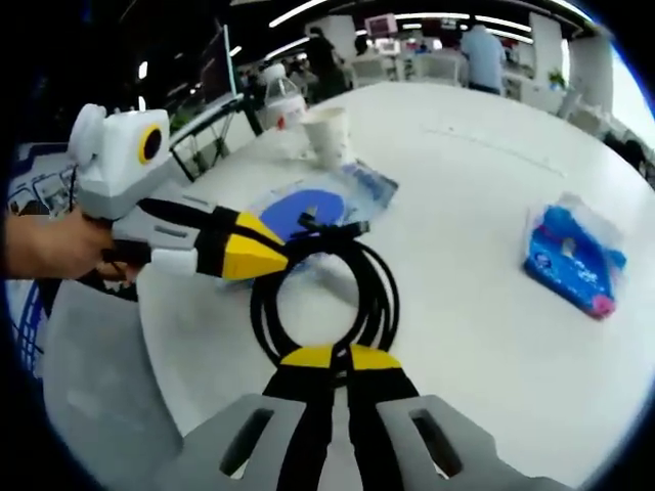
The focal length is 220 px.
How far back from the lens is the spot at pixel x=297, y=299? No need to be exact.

18 cm.

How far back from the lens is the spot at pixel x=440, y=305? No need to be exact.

15 cm.

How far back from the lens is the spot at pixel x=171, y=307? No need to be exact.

21 cm.

